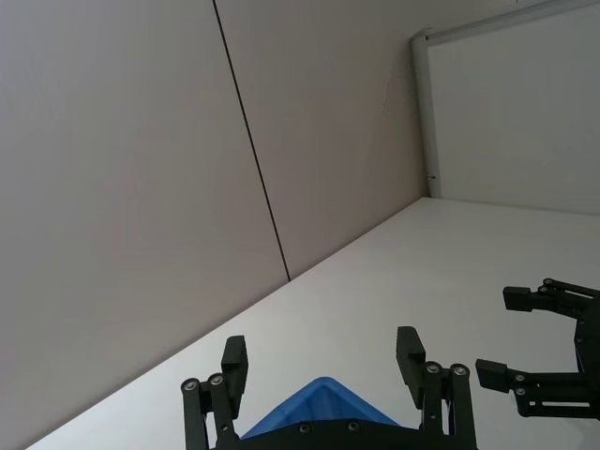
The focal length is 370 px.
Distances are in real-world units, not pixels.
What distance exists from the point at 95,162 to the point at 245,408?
0.330 m

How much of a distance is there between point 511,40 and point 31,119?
2.293ft

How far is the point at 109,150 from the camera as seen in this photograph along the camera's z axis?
1.437 ft

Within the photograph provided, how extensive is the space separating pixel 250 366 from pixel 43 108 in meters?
0.379

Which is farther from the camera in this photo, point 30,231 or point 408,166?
point 408,166

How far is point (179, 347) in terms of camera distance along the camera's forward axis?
529mm

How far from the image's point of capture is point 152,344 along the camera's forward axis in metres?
0.500

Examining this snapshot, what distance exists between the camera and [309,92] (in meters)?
0.616

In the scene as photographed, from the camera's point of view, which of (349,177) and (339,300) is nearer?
(339,300)

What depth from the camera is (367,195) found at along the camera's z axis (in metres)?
0.749

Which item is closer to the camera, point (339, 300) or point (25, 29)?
point (25, 29)

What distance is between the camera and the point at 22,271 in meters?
0.394

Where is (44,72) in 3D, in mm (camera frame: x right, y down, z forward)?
(-273, -156, 389)

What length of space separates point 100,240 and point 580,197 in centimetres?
75.1

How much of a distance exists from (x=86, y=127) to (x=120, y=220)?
4.54 inches

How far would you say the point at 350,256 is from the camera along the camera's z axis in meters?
0.682

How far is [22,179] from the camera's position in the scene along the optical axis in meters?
0.387

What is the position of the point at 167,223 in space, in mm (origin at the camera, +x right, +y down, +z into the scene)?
(-180, 6, 495)

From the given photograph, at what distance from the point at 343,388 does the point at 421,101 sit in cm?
63.2

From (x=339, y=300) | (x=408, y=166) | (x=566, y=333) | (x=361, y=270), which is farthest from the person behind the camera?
(x=408, y=166)

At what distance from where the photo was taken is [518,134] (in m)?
0.659

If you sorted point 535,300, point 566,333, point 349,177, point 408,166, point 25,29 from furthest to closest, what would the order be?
point 408,166 > point 349,177 > point 566,333 > point 25,29 > point 535,300

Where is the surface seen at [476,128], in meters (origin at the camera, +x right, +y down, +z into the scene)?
(0.336, -0.174, 0.705)
